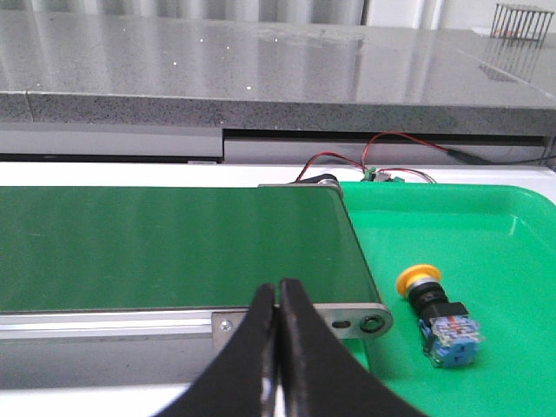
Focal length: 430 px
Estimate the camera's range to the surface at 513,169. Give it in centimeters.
~59.5 centimetres
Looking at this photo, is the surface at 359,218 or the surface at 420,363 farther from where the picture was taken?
The surface at 359,218
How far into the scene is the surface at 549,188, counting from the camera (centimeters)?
~55.2 centimetres
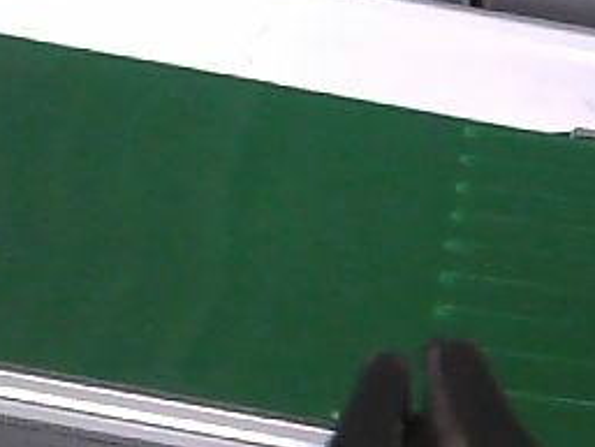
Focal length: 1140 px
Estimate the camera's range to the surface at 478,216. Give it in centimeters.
~38.1 centimetres
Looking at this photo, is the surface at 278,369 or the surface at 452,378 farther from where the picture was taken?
The surface at 278,369
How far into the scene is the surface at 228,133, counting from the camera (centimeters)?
~40.5 centimetres
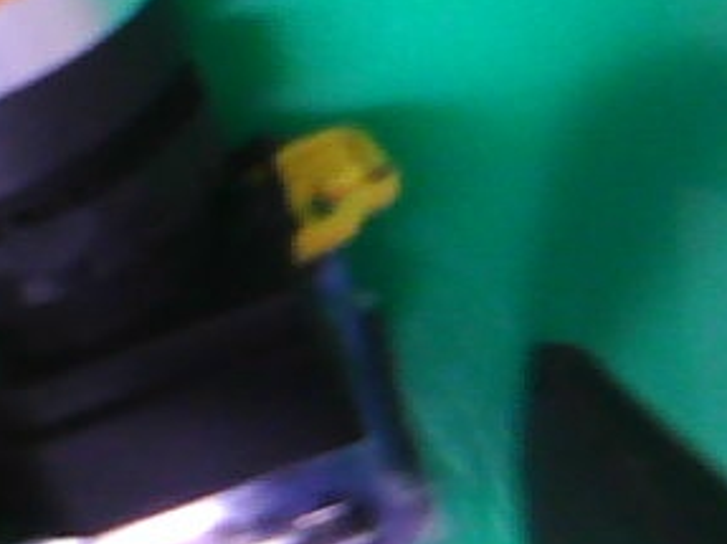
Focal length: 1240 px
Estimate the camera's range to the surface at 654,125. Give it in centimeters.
~12.1 centimetres
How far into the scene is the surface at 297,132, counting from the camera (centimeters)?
~11.6 centimetres
